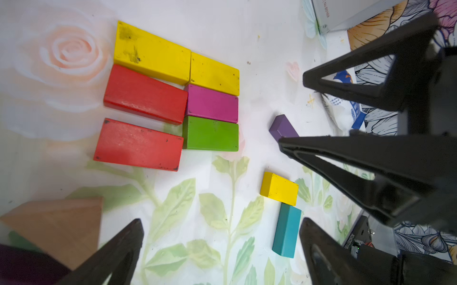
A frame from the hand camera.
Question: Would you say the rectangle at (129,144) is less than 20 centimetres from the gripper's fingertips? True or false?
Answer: true

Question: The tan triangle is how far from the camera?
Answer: 9.1 centimetres

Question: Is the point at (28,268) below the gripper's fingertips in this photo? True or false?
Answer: true

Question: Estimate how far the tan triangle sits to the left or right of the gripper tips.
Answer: left by 9.3 centimetres

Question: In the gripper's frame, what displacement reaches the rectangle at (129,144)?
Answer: left by 7.2 centimetres, up by 2.8 centimetres, forward by 4.5 centimetres

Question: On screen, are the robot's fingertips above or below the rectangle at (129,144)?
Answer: below

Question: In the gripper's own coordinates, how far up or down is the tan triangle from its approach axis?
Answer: up by 0.6 centimetres

